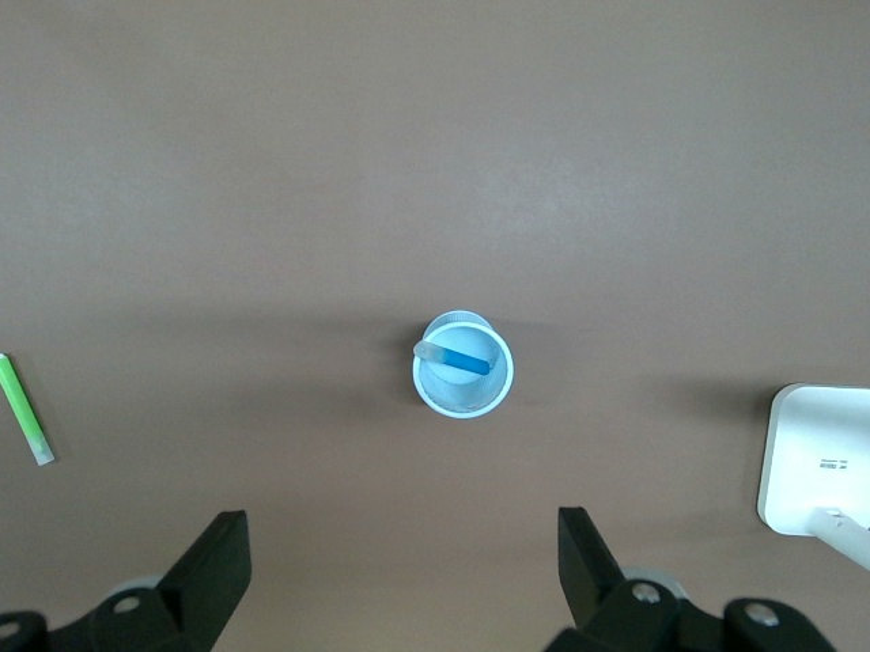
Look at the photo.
From the jaws, how far left or right is the blue marker at pixel (x=461, y=360)?
1) right: 38 millimetres
2) left: 38 millimetres
1
Give the along-axis distance from the fingertip plane to the blue marker at pixel (x=461, y=360).
1) 173 millimetres
2) 1711 millimetres
3) 372 millimetres
4) 798 millimetres
3
